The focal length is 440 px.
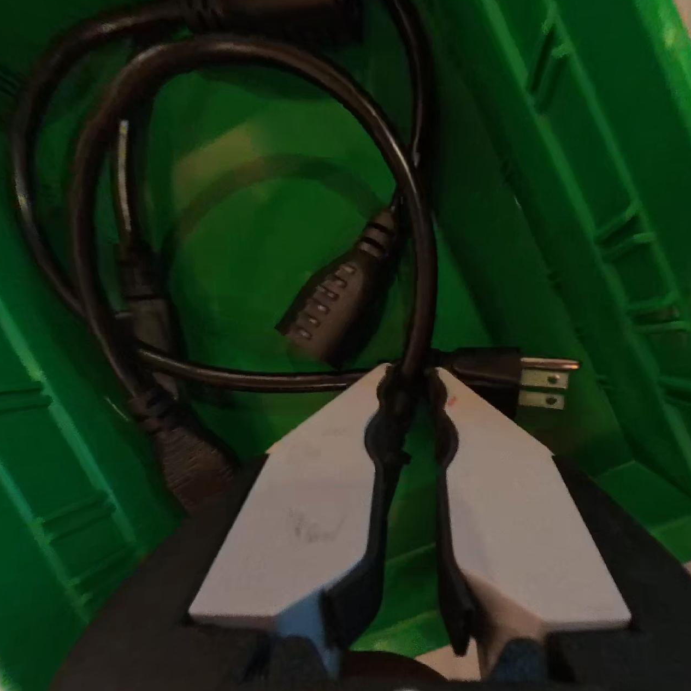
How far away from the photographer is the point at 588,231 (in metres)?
0.126

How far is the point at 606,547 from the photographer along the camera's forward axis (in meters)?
0.064

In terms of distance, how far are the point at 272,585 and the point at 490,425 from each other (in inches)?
2.34

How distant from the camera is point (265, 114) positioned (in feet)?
0.684

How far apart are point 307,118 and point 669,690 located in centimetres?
21.5

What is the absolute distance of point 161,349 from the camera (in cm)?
19.9

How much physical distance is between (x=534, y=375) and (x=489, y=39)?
0.105 meters

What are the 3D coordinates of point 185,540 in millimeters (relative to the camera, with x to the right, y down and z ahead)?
(-27, 34, 77)

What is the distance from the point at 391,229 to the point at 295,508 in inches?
4.74

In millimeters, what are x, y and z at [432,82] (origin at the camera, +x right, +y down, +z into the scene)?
(35, -96, 180)

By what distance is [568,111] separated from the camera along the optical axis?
11.5cm

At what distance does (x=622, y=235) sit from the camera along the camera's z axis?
111mm

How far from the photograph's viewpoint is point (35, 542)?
0.150 meters

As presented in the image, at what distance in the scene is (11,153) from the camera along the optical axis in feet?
0.672

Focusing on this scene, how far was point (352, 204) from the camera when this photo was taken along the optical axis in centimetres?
19.8

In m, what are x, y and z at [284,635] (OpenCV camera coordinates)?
(-0.008, 0.042, 0.059)
